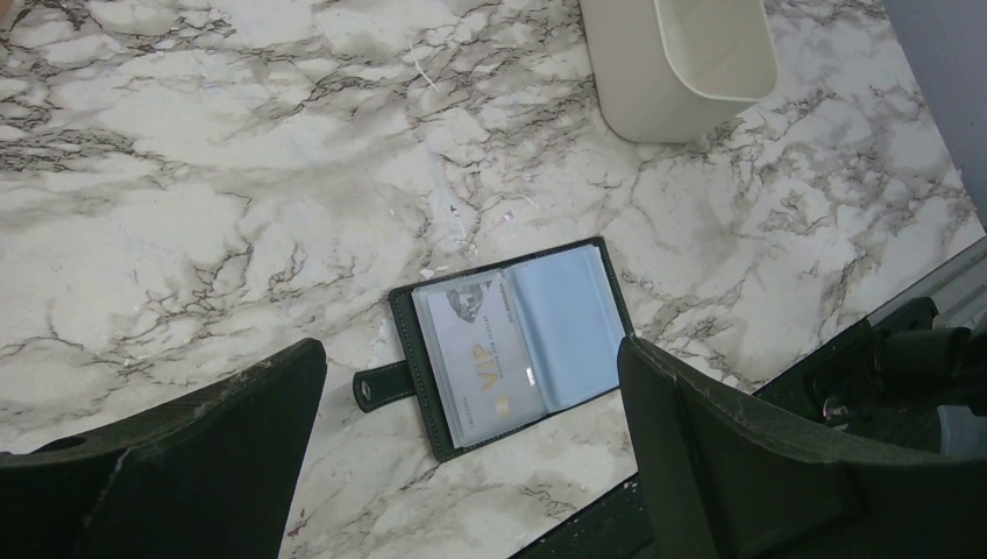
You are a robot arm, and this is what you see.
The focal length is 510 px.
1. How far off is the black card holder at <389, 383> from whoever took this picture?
That's 11.3 inches.
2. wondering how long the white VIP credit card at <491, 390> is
About 3.7 inches, I think.
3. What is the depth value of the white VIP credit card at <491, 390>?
Close to 11.8 inches.
